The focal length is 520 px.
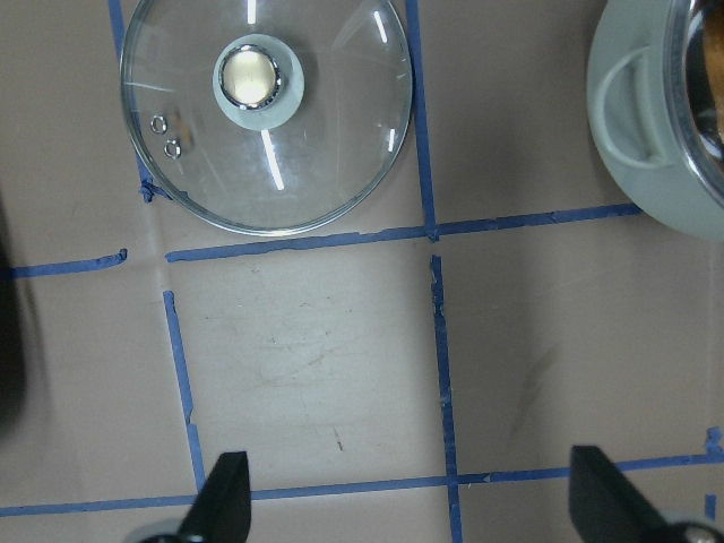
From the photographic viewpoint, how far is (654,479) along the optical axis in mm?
489

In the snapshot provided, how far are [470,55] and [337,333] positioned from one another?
0.854 feet

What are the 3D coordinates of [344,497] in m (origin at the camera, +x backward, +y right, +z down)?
(-0.504, -0.022, 0.218)

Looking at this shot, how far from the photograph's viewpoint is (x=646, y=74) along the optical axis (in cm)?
31.1

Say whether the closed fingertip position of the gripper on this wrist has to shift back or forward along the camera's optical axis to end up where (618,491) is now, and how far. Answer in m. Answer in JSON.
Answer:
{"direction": "back", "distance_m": 0.041}

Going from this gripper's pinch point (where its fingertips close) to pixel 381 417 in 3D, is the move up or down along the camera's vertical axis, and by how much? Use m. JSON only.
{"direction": "down", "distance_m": 0.079}

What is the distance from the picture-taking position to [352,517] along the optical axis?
50.8cm

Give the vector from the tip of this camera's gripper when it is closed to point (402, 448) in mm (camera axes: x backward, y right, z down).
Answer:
(-331, 21, 109)

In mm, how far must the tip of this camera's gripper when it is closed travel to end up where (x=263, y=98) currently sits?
302

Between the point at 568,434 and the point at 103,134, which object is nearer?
the point at 103,134

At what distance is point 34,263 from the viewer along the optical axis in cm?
47.1

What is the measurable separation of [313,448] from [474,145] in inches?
12.30

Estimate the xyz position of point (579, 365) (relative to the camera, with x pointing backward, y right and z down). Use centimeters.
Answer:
(-47.1, 19.1, 8.6)

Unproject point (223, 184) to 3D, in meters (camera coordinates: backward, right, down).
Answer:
(-0.452, -0.124, -0.074)

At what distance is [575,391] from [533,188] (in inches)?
7.46

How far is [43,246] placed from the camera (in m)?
0.468

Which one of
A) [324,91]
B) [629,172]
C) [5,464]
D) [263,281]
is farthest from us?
[5,464]

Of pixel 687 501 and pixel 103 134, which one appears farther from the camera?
pixel 687 501

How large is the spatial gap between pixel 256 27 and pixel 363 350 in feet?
0.947

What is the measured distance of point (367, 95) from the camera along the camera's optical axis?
0.433 metres

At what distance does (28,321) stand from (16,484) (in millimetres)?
172

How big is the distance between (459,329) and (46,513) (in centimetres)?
44.8

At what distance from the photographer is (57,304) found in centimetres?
47.8

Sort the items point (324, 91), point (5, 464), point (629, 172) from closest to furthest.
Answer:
point (629, 172), point (324, 91), point (5, 464)

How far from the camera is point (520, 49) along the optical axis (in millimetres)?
422

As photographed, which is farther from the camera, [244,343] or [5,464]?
[5,464]

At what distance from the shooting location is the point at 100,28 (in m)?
0.431
